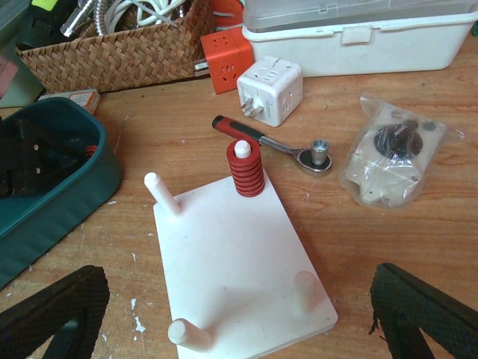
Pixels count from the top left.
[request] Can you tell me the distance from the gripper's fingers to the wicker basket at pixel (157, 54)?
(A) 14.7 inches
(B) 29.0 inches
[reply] (A) 14.7 inches
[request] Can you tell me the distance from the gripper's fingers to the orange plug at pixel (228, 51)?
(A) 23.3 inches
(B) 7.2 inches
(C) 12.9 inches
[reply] (C) 12.9 inches
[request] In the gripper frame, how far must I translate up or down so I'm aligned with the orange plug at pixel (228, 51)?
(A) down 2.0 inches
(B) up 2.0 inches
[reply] (B) up 2.0 inches
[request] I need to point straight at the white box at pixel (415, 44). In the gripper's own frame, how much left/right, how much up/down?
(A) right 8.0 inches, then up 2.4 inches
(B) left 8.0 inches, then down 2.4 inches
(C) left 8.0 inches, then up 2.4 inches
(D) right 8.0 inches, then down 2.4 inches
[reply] (A) right 8.0 inches, then up 2.4 inches
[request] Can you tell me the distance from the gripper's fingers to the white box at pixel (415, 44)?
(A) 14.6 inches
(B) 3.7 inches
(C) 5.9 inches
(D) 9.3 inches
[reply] (A) 14.6 inches
